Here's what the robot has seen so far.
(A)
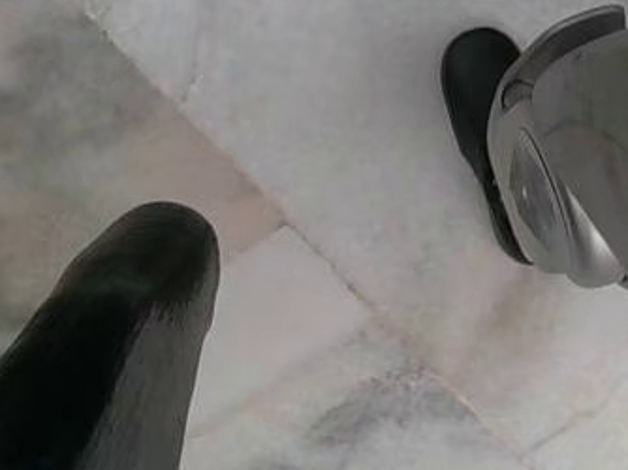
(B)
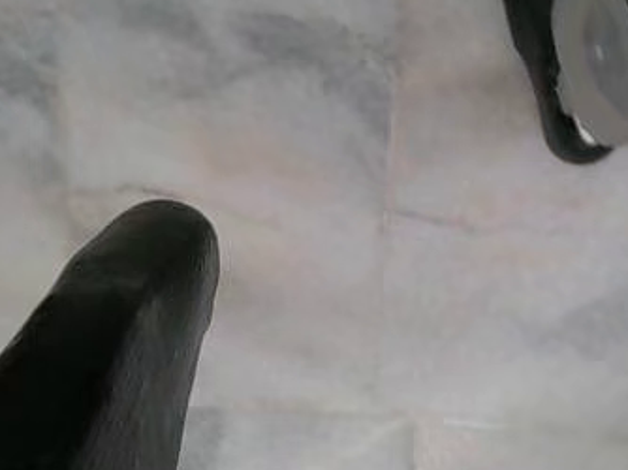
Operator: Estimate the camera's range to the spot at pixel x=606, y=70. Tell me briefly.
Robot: 28 centimeters.
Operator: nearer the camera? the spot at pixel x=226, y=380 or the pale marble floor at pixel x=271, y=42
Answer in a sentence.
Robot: The pale marble floor at pixel x=271, y=42 is nearer the lens.
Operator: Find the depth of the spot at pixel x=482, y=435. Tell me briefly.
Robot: Depth: 65 centimeters.
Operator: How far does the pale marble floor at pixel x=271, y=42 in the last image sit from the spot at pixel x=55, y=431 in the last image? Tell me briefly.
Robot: Best guess: 54 centimeters.
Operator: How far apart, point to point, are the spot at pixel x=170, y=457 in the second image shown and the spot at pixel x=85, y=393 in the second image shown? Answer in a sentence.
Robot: They're about 3 centimeters apart.
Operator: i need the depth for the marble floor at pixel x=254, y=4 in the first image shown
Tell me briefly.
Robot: Roughly 57 centimeters from the viewpoint.
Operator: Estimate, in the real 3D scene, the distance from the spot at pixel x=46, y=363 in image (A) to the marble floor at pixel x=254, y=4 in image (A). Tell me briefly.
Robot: Roughly 54 centimeters in a straight line.
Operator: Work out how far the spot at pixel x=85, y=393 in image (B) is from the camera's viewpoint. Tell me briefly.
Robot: Approximately 7 centimeters.
